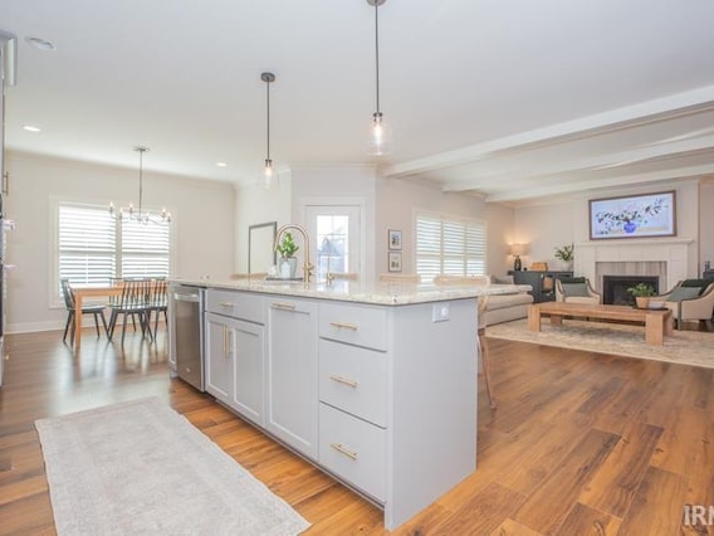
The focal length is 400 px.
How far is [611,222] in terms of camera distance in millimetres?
7786

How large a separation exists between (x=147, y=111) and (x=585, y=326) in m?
6.46

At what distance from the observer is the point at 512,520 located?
60.5 inches

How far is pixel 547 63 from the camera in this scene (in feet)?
10.1

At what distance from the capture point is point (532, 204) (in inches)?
371

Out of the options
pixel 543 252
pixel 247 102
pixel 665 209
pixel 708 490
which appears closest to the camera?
pixel 708 490

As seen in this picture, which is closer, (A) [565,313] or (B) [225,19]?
(B) [225,19]

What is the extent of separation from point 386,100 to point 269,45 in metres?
1.28

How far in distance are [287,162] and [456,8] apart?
13.0ft

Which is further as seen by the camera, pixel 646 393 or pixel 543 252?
pixel 543 252

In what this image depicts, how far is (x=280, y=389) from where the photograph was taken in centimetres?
204

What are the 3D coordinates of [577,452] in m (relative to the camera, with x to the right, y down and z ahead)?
(1.17, 0.97, 2.08)

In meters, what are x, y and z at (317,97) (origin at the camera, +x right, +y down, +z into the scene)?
(-0.37, -1.61, 3.73)

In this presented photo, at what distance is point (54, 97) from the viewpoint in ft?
12.2

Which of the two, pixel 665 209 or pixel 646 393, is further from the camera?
pixel 665 209

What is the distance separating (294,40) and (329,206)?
139 inches

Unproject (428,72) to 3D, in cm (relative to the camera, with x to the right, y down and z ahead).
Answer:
(58, -160, 323)

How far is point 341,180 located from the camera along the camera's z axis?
625 centimetres

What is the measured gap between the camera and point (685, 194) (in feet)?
23.1

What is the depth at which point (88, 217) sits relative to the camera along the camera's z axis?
621 cm

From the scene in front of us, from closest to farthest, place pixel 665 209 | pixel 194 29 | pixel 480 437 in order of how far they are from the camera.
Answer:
pixel 480 437
pixel 194 29
pixel 665 209

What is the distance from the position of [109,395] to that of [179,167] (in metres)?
4.35

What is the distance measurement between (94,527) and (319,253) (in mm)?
5024
